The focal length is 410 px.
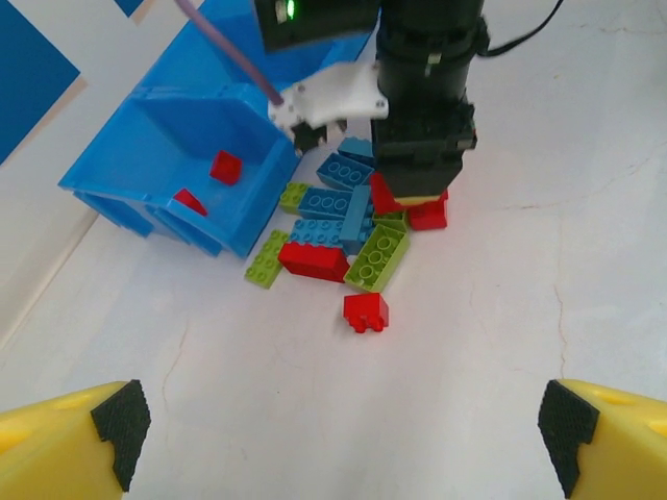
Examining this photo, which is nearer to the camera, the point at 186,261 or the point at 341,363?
the point at 341,363

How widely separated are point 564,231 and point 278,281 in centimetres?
26.9

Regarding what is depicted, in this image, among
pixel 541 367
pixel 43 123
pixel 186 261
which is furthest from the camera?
pixel 43 123

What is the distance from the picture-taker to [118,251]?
55.4 cm

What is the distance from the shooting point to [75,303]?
0.532 metres

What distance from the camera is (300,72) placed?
22.75 inches

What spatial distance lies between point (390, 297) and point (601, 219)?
0.187 metres

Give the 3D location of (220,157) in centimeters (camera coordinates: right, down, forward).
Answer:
(-14.3, -11.5, 51.4)

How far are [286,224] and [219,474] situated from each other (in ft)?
0.826

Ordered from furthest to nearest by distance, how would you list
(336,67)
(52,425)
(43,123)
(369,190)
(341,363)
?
(43,123) > (369,190) > (341,363) > (336,67) > (52,425)

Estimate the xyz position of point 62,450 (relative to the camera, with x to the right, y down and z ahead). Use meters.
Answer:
(-0.046, 0.034, 0.068)

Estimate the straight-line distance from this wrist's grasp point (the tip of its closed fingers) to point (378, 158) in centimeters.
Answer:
21.3

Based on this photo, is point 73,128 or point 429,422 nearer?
point 429,422

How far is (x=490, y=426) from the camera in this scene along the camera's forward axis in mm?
290

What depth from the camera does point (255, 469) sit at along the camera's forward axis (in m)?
0.336

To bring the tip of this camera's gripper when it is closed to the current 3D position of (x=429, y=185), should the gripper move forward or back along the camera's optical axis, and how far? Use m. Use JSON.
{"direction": "forward", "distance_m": 0.208}

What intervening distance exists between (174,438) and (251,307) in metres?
0.139

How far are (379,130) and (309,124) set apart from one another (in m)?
0.049

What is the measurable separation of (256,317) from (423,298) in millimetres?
167

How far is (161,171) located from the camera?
1.857 feet

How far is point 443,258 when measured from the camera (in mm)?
370

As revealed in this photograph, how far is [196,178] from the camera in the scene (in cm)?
56.4

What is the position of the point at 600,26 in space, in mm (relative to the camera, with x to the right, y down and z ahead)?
(290, -243, 442)

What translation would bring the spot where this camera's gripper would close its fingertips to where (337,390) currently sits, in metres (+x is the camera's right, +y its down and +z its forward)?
(0.001, 0.084, 0.251)

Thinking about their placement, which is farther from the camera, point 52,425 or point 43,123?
point 43,123

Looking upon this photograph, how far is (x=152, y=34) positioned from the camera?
67.8cm

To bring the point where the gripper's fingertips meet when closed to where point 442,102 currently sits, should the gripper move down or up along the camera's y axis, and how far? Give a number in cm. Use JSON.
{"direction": "up", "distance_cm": 12.6}
